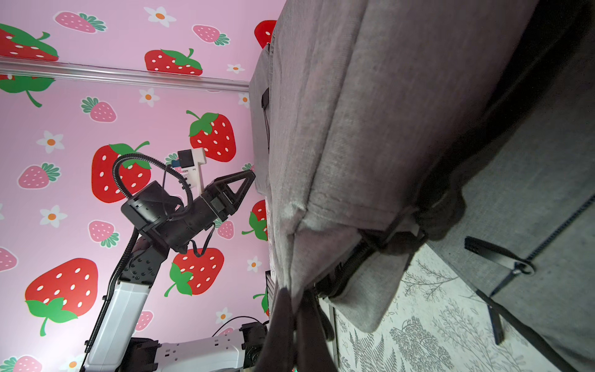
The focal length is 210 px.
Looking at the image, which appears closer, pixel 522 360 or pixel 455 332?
pixel 522 360

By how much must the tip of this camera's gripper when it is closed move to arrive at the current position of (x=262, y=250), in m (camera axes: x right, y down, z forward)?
(-0.136, 0.217, 0.798)

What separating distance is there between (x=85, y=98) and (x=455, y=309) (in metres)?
1.022

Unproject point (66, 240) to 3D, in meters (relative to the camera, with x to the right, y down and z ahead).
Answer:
(-0.715, 0.168, 0.655)

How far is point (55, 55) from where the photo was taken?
0.597 m

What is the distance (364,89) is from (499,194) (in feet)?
0.407

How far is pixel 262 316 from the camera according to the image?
35.25 inches

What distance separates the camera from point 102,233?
0.690 meters

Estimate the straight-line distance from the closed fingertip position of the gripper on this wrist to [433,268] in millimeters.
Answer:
178

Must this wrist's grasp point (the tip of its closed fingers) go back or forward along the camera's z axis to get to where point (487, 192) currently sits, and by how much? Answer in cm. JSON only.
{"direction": "forward", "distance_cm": 3.6}

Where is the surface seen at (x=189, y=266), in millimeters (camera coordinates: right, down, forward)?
(-394, 294, 787)

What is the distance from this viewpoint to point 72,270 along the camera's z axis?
2.165 feet

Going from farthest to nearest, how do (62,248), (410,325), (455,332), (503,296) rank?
(62,248) → (410,325) → (455,332) → (503,296)

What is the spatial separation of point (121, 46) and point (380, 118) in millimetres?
807

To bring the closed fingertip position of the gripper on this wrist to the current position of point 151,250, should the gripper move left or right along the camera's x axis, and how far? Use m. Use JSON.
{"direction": "left", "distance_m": 0.244}

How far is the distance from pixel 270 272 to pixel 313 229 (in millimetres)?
879

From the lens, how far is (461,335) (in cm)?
18.6

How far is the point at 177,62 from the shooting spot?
679 millimetres

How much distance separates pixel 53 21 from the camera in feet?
1.603

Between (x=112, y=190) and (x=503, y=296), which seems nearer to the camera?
(x=503, y=296)

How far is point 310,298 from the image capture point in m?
0.083

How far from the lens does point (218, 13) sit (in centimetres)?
50.4

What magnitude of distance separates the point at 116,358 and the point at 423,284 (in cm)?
51.6

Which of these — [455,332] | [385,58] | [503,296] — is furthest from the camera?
[455,332]

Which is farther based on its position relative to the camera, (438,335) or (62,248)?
(62,248)

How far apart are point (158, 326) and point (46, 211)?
0.497 m

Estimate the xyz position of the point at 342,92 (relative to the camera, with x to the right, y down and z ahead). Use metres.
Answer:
(0.016, -0.027, 0.068)
